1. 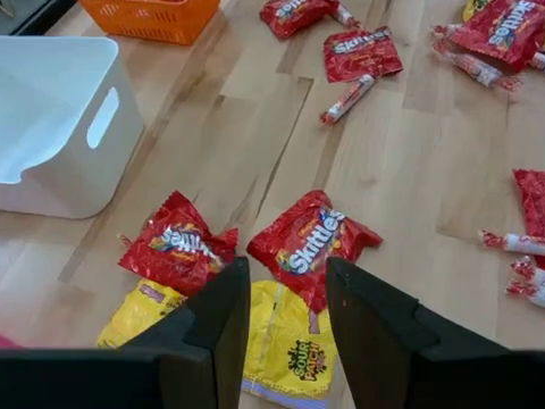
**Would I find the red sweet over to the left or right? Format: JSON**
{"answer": "right"}

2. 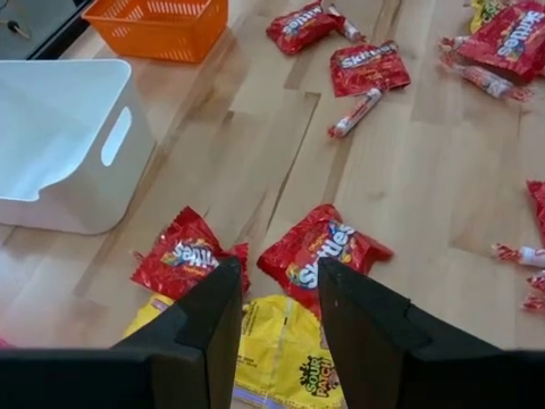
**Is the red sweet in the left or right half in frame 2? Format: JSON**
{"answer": "right"}

